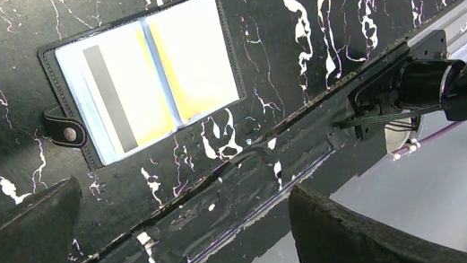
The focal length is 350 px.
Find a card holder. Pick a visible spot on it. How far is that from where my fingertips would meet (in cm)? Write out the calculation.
Where the fingertips would meet: pixel (182, 186), depth ~ 14.9 cm
Card holder: pixel (136, 78), depth ~ 27.8 cm
Ahead = object depth - fingertip depth = 27.8 - 14.9 = 12.9 cm
Right of the fingertips ~ -3.8 cm
Down from the fingertips ~ -6.8 cm
Straight-line distance = sqrt(ahead**2 + right**2 + down**2) = sqrt(12.9**2 + (-3.8)**2 + (-6.8)**2) = 15.1 cm
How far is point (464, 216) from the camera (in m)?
0.660
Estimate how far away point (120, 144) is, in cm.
28.1
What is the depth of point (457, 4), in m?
0.500
